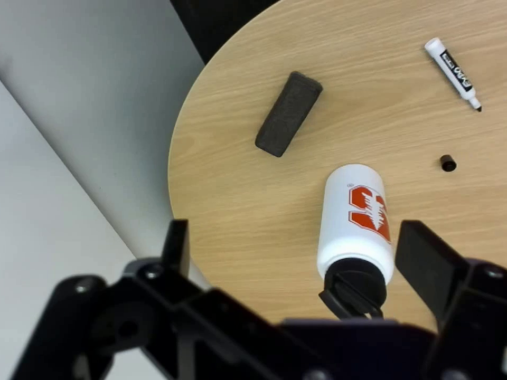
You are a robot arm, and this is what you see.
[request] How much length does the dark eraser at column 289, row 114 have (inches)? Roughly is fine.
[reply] It measures roughly 5 inches.
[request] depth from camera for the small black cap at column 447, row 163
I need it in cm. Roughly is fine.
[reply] Its depth is about 55 centimeters.
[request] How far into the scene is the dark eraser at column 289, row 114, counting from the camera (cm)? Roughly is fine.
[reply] Roughly 57 centimeters from the viewpoint.
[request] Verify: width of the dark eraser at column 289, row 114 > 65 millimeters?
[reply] no
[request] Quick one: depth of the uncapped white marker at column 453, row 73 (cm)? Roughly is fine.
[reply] 50 centimeters from the camera.
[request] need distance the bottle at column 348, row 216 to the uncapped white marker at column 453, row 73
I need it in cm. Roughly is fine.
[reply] Close to 23 centimeters.
